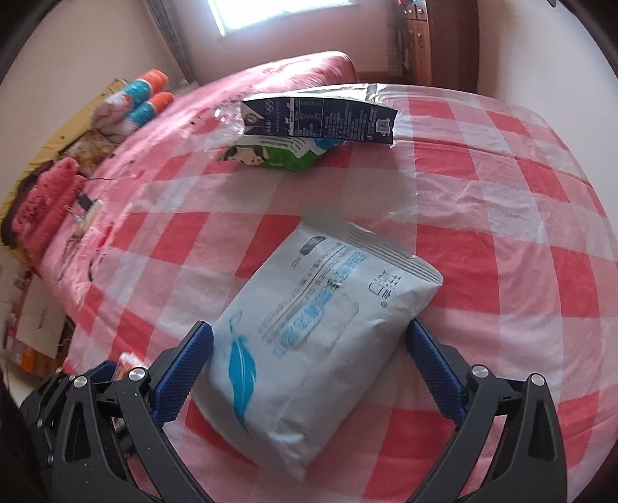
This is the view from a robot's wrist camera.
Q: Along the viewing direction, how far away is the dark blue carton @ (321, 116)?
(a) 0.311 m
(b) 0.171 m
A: (b)
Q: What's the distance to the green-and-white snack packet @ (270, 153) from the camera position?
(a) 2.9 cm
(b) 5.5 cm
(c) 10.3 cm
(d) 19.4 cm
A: (d)
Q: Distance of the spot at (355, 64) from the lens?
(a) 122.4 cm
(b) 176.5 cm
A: (b)
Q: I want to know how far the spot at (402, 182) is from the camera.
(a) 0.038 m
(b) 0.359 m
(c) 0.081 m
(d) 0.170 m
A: (d)
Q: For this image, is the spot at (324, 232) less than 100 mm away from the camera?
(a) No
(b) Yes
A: (a)
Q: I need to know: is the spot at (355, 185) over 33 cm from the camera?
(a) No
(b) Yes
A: (a)
